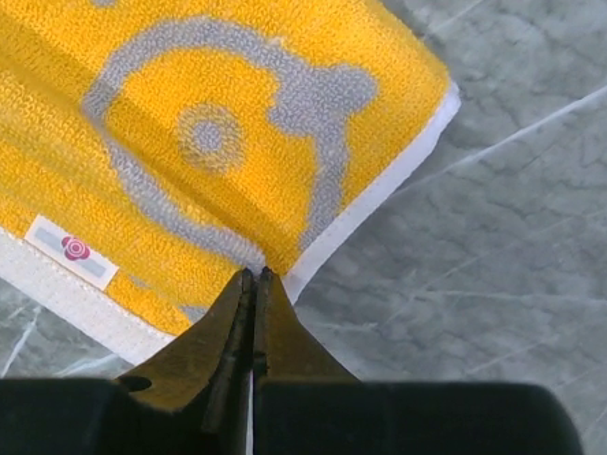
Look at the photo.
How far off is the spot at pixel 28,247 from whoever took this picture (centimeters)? The depth of the spot at pixel 28,247 is 16.8 cm.
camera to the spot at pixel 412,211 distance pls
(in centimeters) In camera coordinates, the spot at pixel 412,211 has a depth of 17.8 cm.
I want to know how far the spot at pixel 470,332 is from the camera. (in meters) Relative to the camera, the spot at pixel 470,332 sits at a depth of 0.195 m.
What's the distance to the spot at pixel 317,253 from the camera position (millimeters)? The spot at pixel 317,253 is at a depth of 170 mm.
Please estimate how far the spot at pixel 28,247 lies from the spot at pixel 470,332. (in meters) The spot at pixel 28,247 and the spot at pixel 470,332 are 0.154 m apart.
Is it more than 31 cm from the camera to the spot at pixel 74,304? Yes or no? No
